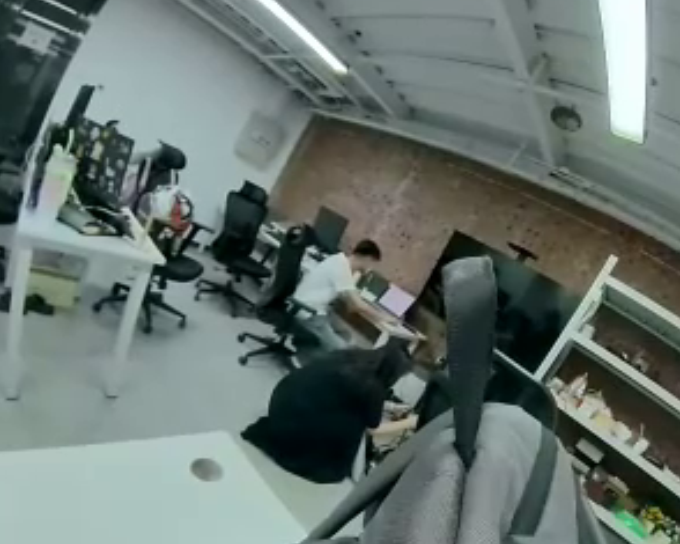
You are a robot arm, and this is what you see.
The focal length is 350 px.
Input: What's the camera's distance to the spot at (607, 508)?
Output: Somewhere near 1.45 m.
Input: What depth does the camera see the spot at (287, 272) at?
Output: Estimated at 2.70 m.
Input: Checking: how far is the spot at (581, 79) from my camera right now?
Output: Estimated at 1.97 m.
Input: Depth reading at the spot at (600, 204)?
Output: It's roughly 2.53 m from the lens.
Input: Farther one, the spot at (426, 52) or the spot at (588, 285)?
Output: The spot at (426, 52) is deeper.
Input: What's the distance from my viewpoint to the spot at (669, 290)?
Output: Somewhere near 2.04 m.
